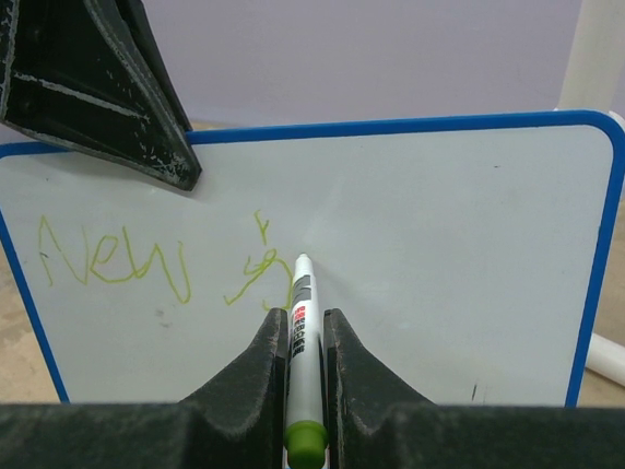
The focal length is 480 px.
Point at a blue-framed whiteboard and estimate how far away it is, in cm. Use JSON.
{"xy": [447, 212], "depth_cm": 21.3}
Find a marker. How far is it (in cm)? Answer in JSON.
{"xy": [305, 431], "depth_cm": 10.4}
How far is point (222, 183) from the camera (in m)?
0.218
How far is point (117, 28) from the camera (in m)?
0.184
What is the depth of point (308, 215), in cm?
22.1
